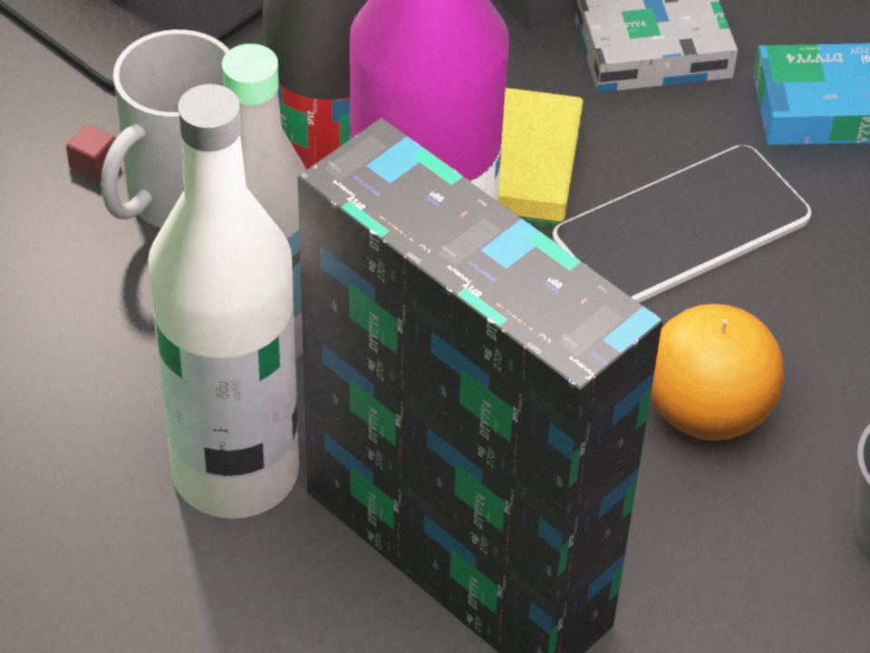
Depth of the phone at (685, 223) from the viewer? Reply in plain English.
Its depth is about 1.47 m.
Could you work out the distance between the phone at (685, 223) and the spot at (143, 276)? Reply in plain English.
Around 0.35 m, point to point.
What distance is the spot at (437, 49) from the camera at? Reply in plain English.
I'd estimate 1.21 m.
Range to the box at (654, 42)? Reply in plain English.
Its depth is about 1.54 m.
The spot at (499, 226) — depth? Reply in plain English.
1.10 m or so.
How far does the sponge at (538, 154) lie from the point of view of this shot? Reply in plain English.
Approximately 1.48 m.
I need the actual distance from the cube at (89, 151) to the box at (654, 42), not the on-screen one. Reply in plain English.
I'd say 0.39 m.
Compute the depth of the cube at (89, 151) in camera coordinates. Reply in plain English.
It's roughly 1.47 m from the lens.
